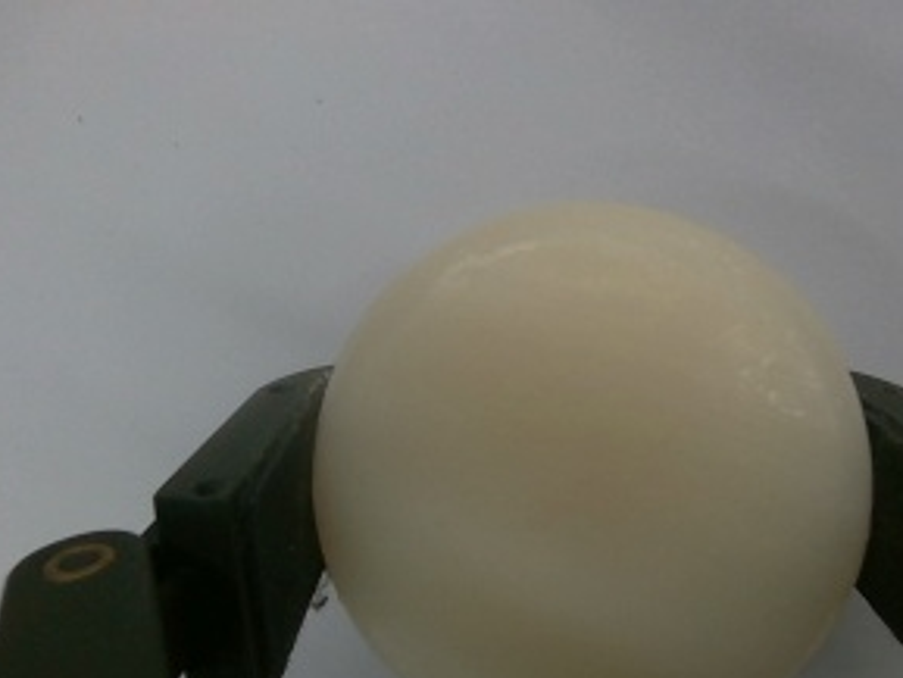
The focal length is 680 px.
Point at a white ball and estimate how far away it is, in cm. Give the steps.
Pixel: (592, 467)
Endpoints: (317, 476), (870, 476)
Size in the image = 870 - 317 = 553 px
True size ≈ 6.5 cm
Depth = focal length * true size / size in the image = 680 * 6.5 / 553 = 8.0 cm
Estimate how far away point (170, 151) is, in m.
0.116
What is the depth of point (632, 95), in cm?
10.7
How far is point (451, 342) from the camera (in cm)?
7.6
